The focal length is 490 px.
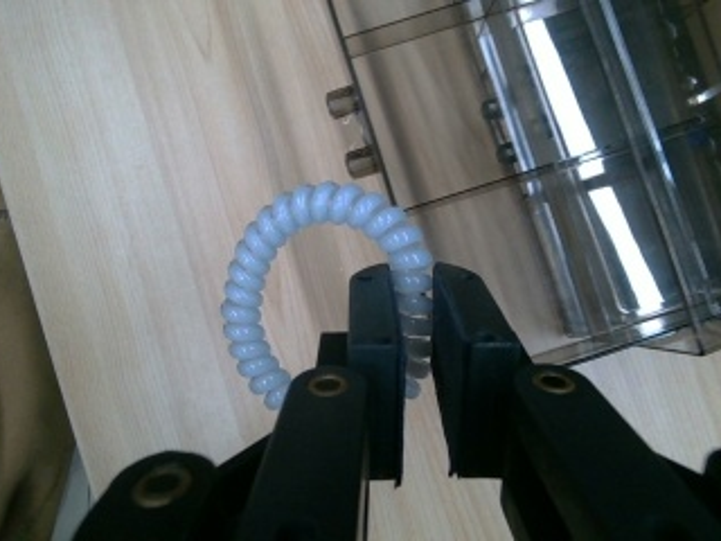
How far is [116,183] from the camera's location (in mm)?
263

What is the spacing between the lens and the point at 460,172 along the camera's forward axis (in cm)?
27.3

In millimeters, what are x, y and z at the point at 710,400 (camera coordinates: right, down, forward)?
(201, 75, 275)

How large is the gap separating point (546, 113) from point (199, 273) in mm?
212

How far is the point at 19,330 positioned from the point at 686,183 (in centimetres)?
38.5

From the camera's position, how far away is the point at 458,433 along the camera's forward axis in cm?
7.8

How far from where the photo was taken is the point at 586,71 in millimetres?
270

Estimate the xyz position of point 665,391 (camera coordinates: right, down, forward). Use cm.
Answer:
(17.4, 6.9, 27.4)

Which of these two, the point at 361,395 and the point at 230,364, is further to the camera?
the point at 230,364

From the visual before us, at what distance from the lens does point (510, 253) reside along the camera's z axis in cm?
27.4

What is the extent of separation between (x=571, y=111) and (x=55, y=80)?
0.283 m

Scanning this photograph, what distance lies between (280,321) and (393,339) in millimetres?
194

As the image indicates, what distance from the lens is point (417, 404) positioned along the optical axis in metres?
0.267

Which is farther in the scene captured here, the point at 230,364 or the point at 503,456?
the point at 230,364

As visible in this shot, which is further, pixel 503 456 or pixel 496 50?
pixel 496 50

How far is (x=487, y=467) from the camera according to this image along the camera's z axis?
7.9 centimetres

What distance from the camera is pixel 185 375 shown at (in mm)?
261

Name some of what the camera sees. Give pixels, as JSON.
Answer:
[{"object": "ring", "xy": [266, 264]}]
